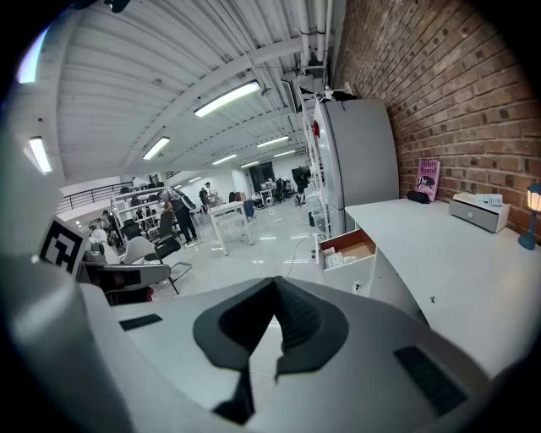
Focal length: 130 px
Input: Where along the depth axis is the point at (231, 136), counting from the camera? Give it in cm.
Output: 346.7 cm
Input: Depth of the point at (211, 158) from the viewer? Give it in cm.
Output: 408.4 cm
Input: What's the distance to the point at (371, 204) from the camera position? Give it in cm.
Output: 69.1 cm
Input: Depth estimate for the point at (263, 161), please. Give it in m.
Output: 4.326 m
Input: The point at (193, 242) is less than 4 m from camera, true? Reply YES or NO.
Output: YES
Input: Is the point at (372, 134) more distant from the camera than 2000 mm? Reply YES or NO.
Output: NO
